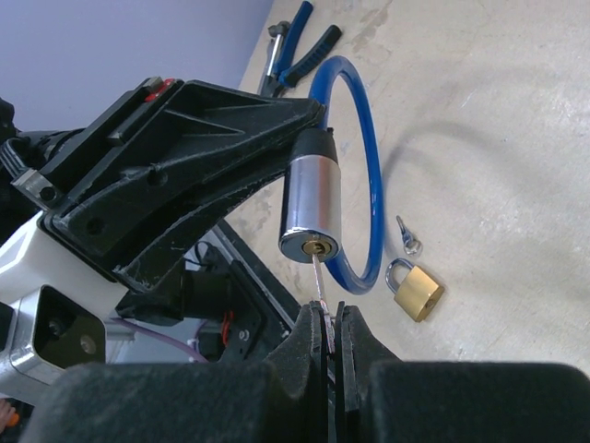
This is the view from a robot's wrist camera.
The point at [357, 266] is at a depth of 398 mm.
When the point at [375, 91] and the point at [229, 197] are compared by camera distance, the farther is the point at [375, 91].
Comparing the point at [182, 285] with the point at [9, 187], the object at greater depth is the point at [182, 285].
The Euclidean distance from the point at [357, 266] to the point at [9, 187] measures 279 mm.
